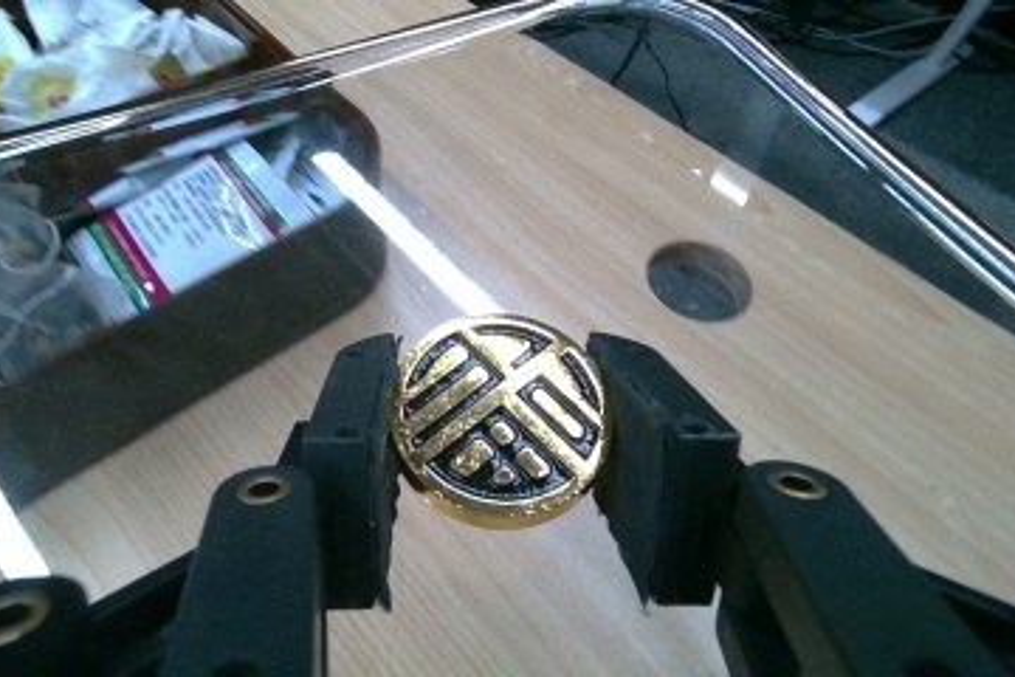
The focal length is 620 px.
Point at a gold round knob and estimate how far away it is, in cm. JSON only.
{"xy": [500, 430], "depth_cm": 8.9}
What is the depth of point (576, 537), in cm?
22.5
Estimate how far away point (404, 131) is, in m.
0.350
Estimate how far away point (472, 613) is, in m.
0.210
